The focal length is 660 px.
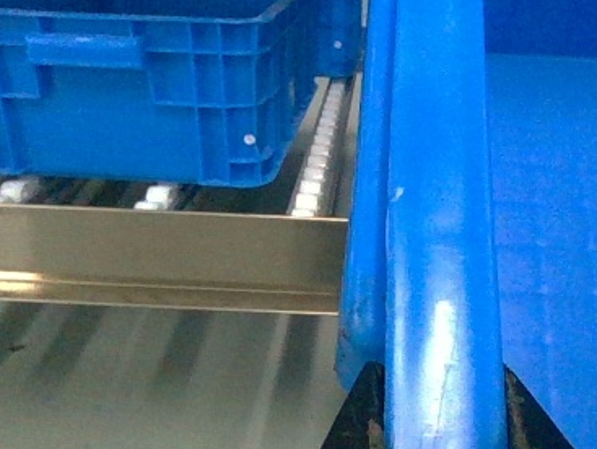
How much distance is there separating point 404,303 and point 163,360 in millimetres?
966

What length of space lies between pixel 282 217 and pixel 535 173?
292mm

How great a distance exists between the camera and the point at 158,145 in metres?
0.635

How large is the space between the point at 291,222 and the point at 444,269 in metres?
0.458

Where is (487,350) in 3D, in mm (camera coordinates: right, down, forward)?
(24, 16, 83)

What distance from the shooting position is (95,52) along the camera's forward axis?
589 millimetres

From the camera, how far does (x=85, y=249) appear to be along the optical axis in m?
0.590

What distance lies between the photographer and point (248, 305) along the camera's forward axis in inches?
23.74

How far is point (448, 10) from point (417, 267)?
5.3 cm

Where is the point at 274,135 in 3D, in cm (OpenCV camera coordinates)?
(-2.2, -8.7, 65.6)

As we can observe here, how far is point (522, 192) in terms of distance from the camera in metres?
0.276

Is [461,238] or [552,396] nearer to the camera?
[461,238]

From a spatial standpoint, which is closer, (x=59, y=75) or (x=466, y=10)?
(x=466, y=10)

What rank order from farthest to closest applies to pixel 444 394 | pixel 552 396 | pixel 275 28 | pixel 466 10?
pixel 275 28 > pixel 552 396 > pixel 466 10 > pixel 444 394

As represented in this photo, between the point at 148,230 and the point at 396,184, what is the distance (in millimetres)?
496

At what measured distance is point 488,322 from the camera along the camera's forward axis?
86 millimetres

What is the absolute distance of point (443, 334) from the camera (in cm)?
8.5

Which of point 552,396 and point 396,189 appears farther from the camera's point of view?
point 552,396

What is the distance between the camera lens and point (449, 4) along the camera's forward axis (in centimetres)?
11.9

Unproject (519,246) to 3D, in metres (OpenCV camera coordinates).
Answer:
(0.091, 0.009, 0.263)

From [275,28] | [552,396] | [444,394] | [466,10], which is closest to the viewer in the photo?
[444,394]

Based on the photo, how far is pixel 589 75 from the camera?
30.5cm

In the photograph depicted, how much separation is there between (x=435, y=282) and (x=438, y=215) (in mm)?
12
